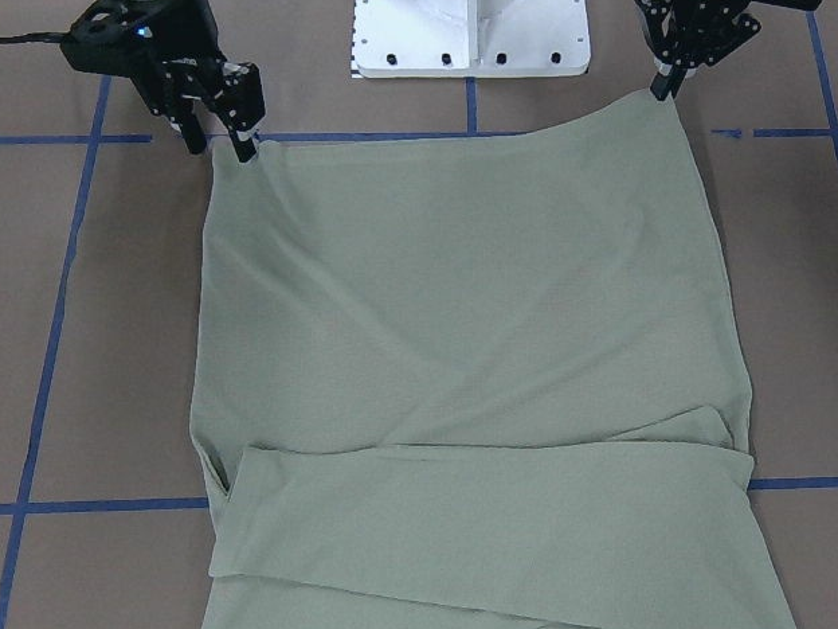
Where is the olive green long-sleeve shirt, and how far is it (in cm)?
(484, 565), 79.9 cm
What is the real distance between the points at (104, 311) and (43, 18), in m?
0.39
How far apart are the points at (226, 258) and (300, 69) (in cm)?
25.0
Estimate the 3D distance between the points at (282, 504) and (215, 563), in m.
0.07
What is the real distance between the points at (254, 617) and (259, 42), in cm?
63.3
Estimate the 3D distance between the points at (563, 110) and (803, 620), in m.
0.58
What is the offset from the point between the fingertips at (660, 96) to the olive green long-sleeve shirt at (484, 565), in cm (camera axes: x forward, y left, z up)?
-9.7, 16.4, -43.3
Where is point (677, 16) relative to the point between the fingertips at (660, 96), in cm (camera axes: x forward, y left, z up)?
-7.4, -0.6, 4.8
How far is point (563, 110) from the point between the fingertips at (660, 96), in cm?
15.1
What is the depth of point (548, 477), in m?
0.82
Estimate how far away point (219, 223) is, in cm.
92.6
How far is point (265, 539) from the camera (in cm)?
77.5
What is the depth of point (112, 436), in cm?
84.2
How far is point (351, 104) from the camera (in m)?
1.01
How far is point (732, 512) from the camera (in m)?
0.80
